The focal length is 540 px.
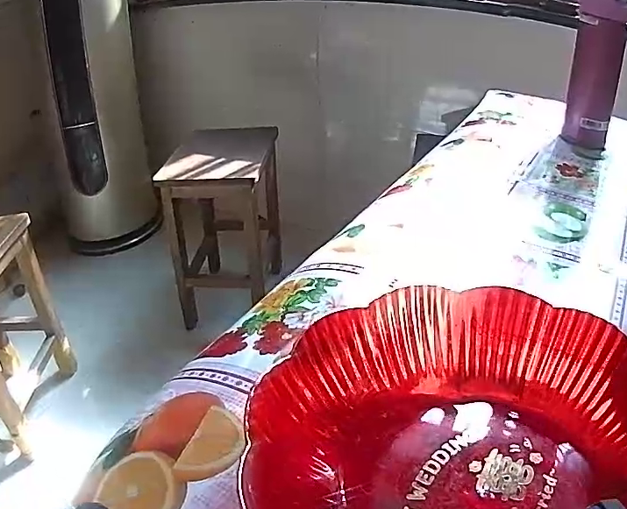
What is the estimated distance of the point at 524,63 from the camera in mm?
1308

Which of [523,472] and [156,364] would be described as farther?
[156,364]

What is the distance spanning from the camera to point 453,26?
4.461ft

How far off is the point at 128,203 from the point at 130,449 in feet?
5.82

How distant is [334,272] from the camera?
0.36 metres

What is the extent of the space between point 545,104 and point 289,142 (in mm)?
1137

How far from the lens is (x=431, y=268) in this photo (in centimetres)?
36.4

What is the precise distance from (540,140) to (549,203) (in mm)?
177

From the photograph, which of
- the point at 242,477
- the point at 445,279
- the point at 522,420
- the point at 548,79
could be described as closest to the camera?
the point at 242,477

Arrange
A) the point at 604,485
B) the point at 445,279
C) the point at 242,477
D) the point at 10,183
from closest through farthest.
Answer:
the point at 242,477 → the point at 604,485 → the point at 445,279 → the point at 10,183

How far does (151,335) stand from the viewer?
4.896 ft

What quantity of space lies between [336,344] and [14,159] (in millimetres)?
1918

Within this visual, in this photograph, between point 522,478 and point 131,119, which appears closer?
point 522,478

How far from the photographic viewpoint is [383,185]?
1.69m

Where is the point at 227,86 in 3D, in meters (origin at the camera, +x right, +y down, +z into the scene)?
(-0.296, -0.584, 1.788)

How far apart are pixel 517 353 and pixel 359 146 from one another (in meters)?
1.47

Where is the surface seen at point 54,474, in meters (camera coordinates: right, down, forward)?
(-0.615, 0.485, 1.084)

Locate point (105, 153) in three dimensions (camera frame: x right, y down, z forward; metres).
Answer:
(-0.713, -0.366, 1.758)

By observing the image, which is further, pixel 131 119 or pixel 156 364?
pixel 131 119

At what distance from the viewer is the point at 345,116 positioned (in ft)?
5.41

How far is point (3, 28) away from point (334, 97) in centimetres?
117.7

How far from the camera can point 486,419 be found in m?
0.25

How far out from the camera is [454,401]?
0.26 m
